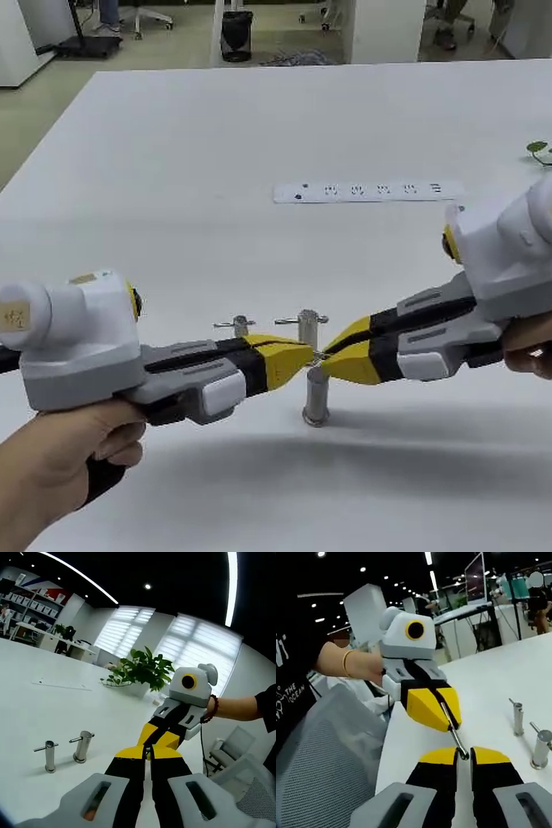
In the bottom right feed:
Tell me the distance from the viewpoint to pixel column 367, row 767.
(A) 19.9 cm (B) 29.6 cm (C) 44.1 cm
B
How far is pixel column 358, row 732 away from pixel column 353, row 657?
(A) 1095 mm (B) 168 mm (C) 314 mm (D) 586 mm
B
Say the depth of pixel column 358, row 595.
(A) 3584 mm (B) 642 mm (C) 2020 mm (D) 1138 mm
A
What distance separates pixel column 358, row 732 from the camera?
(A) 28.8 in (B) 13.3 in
B
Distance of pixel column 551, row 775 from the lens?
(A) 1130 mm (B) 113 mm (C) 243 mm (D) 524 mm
B
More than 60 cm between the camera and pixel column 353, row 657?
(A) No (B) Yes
A
